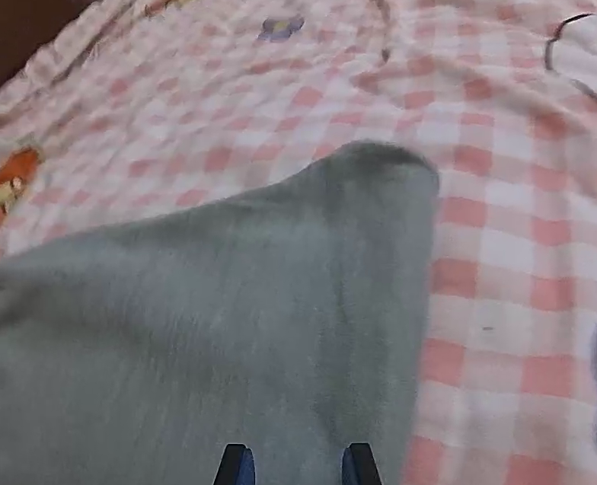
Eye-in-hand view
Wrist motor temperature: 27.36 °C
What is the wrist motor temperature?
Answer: The wrist motor temperature is 27.36 °C.
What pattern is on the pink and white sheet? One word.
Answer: Checkered
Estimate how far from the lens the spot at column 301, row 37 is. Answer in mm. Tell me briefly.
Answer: That's 409mm.
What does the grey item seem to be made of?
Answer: It seems to be made of soft fabric.
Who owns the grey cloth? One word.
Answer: Unknown
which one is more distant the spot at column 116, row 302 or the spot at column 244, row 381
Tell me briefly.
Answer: The spot at column 116, row 302 is more distant.
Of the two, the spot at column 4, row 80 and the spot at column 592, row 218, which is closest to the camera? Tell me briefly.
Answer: The spot at column 592, row 218 is nearer the lens.
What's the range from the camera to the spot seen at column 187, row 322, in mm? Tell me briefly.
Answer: I'd say 172mm.
